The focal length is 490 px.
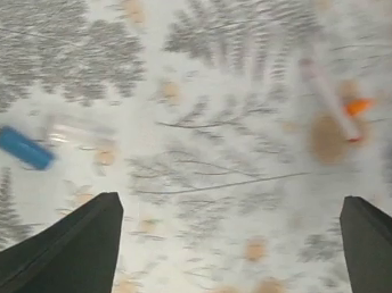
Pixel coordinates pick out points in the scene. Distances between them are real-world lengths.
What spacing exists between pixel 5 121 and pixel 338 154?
26.7 cm

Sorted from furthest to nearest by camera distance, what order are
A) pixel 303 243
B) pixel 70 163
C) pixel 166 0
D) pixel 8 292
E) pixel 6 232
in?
pixel 303 243 → pixel 166 0 → pixel 70 163 → pixel 6 232 → pixel 8 292

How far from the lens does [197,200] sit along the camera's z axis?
34.2 cm

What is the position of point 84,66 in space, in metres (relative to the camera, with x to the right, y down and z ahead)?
(-0.067, -0.050, 0.309)

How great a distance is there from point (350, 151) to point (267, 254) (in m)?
0.128

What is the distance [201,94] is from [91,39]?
0.277 feet

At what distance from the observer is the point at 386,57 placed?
46.5 cm

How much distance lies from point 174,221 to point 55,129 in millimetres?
98

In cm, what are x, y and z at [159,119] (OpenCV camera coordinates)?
(-2.4, -1.8, 33.2)

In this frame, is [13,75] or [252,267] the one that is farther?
[252,267]

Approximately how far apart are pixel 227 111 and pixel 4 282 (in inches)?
11.25

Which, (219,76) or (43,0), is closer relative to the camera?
(43,0)

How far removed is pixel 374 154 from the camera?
44.3 cm

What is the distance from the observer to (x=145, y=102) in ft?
1.077

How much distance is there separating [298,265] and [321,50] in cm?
18.4

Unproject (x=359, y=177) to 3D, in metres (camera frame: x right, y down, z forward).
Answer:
(0.148, 0.028, 0.429)

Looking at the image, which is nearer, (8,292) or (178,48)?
(8,292)

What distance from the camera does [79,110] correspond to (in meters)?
0.305

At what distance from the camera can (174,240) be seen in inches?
12.99

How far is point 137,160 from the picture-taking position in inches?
12.65

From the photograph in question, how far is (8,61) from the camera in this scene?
0.287 metres

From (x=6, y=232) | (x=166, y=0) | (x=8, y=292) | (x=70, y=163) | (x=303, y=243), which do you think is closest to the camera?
(x=8, y=292)

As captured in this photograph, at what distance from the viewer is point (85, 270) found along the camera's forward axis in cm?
11.8
